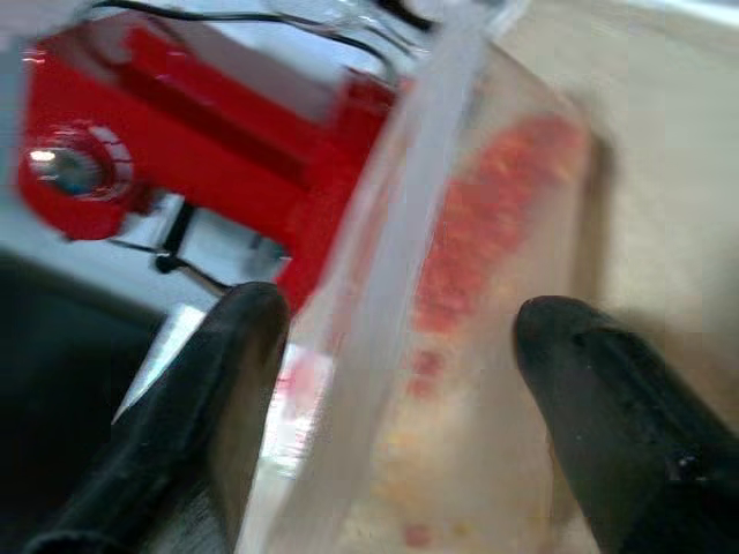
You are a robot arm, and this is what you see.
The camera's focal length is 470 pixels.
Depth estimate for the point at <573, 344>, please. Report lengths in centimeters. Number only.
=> 7.6
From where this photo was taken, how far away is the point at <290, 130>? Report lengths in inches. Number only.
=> 16.0
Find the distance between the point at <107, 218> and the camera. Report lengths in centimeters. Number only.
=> 41.4
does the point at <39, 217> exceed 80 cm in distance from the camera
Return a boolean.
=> false
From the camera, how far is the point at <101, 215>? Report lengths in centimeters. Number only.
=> 41.2
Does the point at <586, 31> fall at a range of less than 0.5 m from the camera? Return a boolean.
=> true
